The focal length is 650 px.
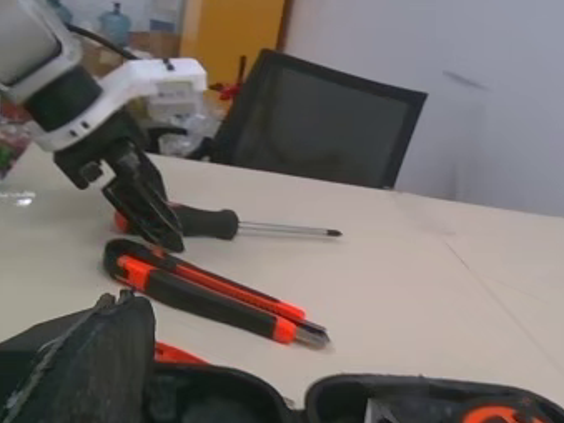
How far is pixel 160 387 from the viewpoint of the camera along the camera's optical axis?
0.29 metres

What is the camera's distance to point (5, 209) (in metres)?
0.50

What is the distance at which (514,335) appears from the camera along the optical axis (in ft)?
1.57

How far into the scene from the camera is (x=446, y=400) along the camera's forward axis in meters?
0.33

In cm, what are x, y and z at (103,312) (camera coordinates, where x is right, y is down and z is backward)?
(-2.2, 1.3, -8.4)

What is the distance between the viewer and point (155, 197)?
472mm

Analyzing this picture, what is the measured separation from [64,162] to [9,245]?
66 mm

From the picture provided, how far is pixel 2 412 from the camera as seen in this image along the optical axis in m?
0.06

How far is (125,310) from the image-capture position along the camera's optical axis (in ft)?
0.30

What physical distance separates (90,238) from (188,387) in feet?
0.69

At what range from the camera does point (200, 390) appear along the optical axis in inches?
11.87

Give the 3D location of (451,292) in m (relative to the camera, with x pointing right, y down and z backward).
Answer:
(0.139, 0.066, -0.528)

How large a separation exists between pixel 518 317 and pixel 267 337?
0.22 metres

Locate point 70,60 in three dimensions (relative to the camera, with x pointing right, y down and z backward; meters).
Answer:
(-0.137, -0.098, -0.442)

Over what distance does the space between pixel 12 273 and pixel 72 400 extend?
1.238ft

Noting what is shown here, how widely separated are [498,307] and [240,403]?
293 mm

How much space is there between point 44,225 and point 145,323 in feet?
1.35

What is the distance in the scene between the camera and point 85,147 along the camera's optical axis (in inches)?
17.99
